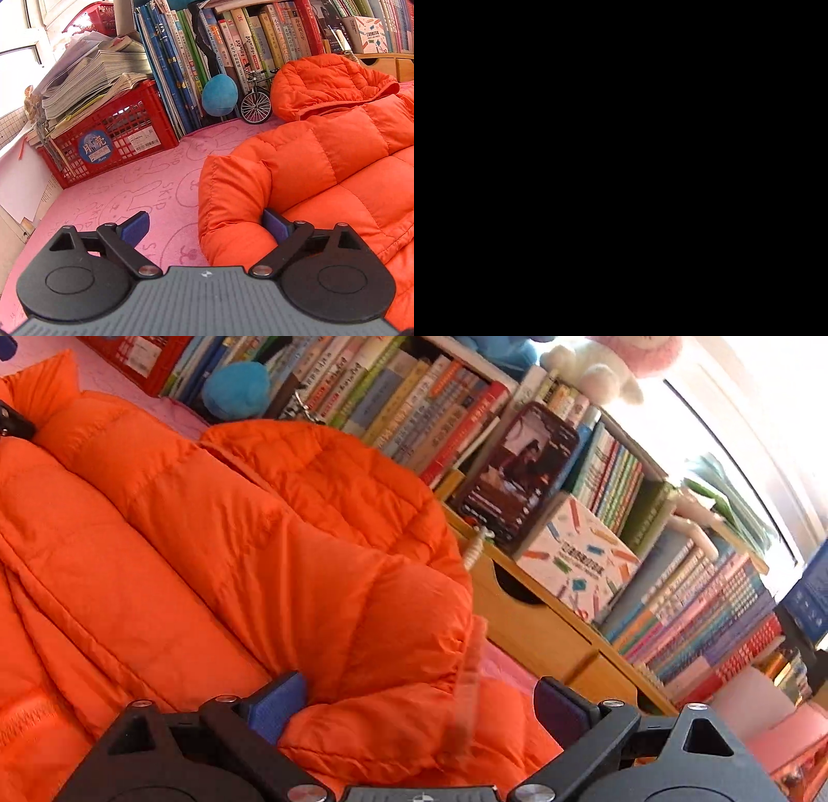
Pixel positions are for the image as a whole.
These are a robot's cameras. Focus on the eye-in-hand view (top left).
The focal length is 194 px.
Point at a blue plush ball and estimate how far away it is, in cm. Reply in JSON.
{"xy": [220, 94], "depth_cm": 31.7}
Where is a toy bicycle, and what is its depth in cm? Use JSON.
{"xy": [256, 101], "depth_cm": 33.7}
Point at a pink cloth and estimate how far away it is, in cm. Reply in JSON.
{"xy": [144, 181], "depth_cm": 29.7}
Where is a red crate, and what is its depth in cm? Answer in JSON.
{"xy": [108, 144], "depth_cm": 37.9}
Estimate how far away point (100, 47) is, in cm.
25.9
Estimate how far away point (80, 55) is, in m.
0.26
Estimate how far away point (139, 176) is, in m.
0.32
